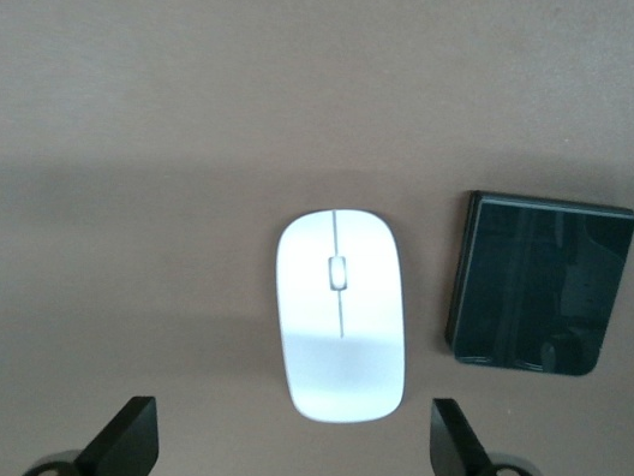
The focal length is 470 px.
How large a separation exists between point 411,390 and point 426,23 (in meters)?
0.180

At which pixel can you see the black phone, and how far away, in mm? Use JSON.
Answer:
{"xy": [540, 281], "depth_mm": 216}

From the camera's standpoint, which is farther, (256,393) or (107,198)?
(256,393)

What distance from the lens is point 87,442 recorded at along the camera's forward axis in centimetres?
26.4

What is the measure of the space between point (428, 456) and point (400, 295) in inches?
4.11

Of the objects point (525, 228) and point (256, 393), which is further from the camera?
point (256, 393)

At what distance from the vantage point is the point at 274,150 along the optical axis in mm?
222

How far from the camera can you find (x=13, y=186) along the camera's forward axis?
0.232 metres

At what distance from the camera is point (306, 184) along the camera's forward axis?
0.225 meters

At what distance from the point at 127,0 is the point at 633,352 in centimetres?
29.8

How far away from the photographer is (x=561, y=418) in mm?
244

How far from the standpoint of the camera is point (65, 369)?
0.834ft

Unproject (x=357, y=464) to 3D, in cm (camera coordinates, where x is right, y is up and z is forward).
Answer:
(2.3, -12.8, 25.8)

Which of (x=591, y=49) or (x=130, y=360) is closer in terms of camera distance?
(x=591, y=49)

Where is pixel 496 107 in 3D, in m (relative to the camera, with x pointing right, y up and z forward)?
(0.082, 0.059, 0.212)

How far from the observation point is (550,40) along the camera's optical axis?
204 mm

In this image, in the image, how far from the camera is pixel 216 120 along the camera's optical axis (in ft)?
0.721

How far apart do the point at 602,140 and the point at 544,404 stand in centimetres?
13.8

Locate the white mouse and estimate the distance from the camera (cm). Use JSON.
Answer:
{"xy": [340, 315], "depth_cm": 21.7}
